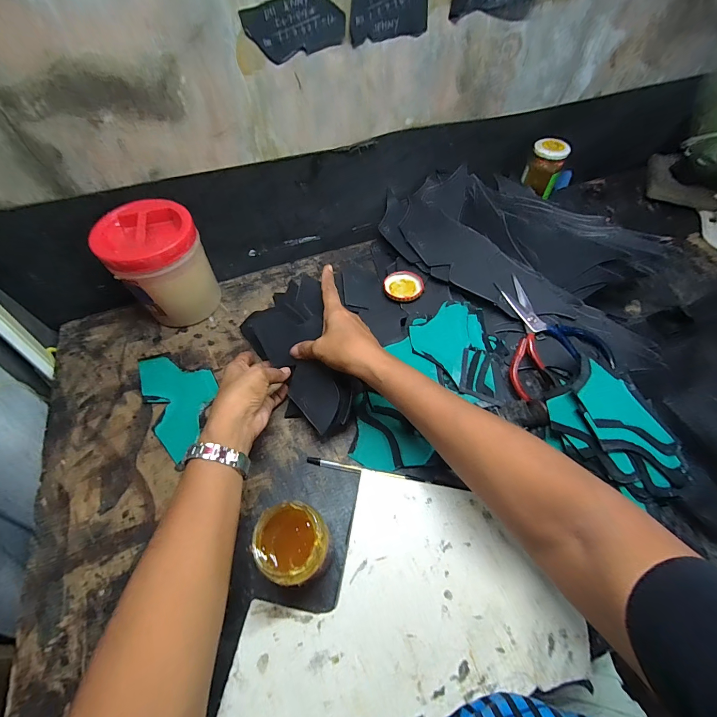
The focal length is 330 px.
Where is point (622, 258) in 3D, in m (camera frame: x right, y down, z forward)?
(0.339, -0.129, 0.428)

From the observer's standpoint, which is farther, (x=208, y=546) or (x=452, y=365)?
(x=452, y=365)

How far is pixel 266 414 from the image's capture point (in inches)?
14.60

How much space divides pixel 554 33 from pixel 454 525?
0.706 metres

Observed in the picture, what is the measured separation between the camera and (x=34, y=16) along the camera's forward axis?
12.90 inches

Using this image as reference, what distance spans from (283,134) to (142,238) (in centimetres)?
24.8

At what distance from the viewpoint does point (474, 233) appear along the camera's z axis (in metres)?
0.522

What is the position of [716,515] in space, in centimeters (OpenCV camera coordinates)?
(36.9, 16.2, 34.3)

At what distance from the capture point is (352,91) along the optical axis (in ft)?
1.543

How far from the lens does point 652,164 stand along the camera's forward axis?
0.725 m

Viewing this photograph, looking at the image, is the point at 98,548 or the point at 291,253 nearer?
the point at 98,548

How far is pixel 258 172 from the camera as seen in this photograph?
50.8 cm

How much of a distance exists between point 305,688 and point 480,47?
0.780 meters

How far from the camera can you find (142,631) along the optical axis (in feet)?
0.692

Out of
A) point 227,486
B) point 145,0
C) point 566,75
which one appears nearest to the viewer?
point 227,486

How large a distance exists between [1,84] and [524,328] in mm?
671

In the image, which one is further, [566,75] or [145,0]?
[566,75]

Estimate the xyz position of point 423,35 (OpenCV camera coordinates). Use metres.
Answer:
(0.088, -0.433, 0.446)

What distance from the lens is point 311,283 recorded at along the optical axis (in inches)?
17.19

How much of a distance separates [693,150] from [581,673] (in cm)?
100.1

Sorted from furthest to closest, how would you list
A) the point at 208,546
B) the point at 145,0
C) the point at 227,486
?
1. the point at 145,0
2. the point at 227,486
3. the point at 208,546

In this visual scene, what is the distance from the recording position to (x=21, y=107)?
373mm

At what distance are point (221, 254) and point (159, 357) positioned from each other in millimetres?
218
